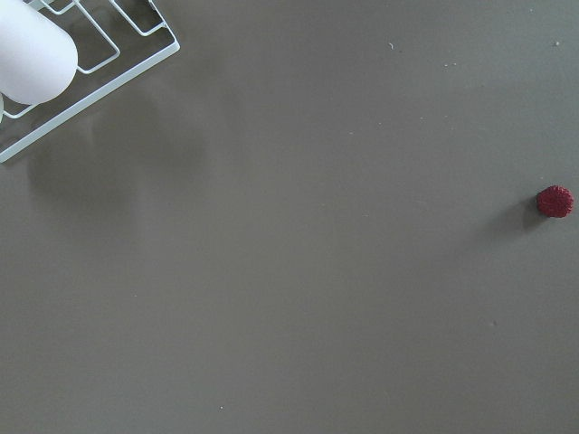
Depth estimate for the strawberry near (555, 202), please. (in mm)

403 mm.

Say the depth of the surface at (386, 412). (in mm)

Looks like 402 mm.

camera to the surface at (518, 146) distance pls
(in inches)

About 16.9 in.

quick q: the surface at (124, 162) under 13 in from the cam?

no

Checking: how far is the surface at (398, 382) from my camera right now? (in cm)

Approximately 40.5 cm.

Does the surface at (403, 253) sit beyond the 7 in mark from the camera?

yes

